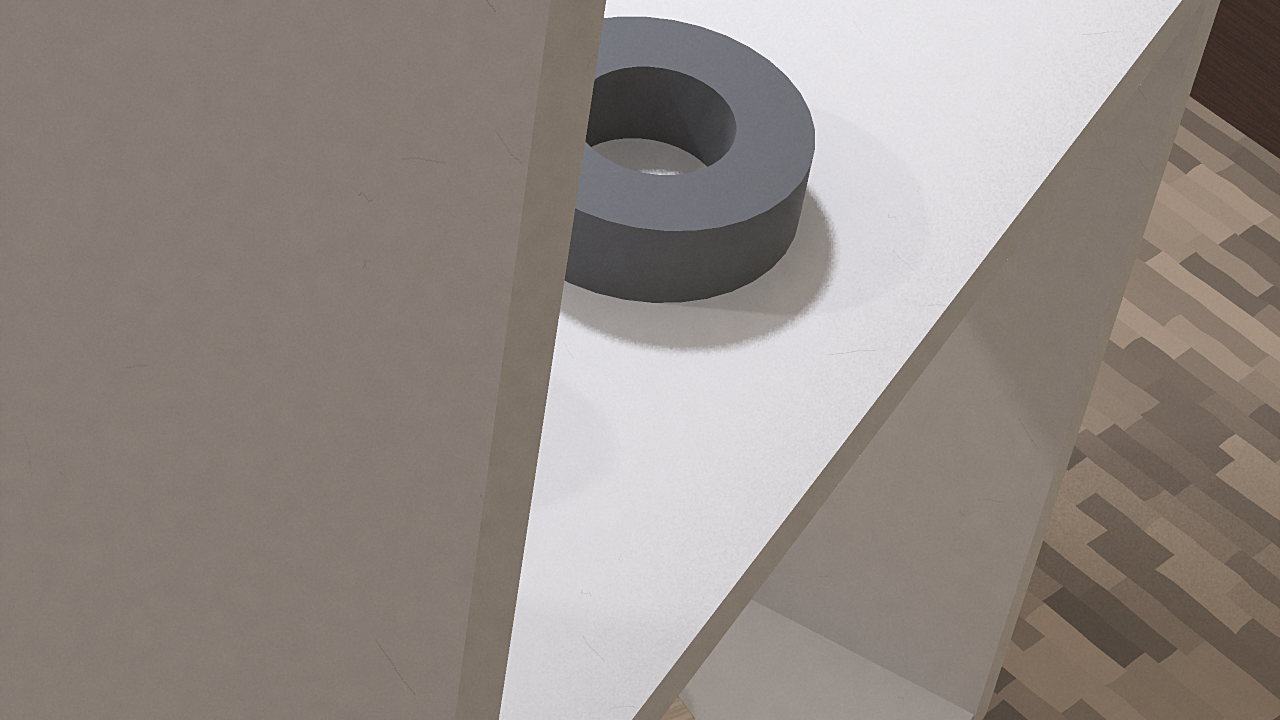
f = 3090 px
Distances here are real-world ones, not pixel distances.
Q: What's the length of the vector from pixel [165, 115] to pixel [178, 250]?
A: 2.2 cm
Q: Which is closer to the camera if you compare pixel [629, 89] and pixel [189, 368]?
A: pixel [189, 368]
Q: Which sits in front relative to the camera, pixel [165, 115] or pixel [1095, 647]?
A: pixel [165, 115]
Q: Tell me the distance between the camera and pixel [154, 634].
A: 45.3 cm
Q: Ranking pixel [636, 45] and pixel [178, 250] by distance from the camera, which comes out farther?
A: pixel [636, 45]
